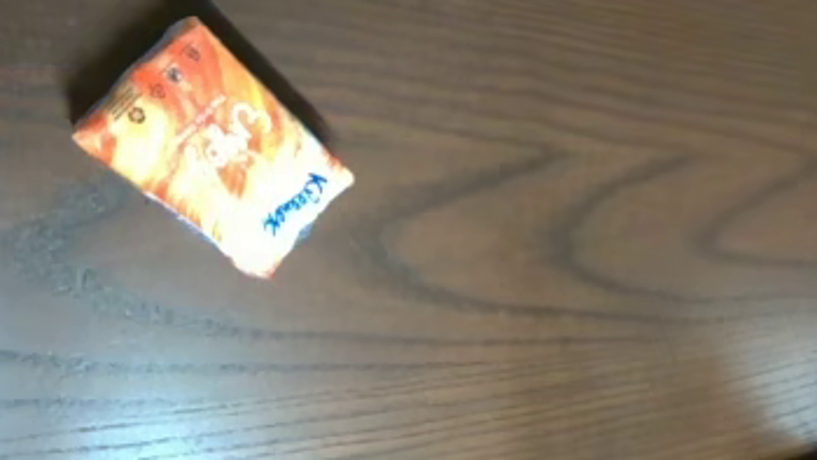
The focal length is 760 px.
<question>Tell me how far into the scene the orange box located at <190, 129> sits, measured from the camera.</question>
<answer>23.3cm</answer>
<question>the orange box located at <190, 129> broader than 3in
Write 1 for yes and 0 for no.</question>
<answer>0</answer>
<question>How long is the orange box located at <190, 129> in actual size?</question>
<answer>7.3cm</answer>
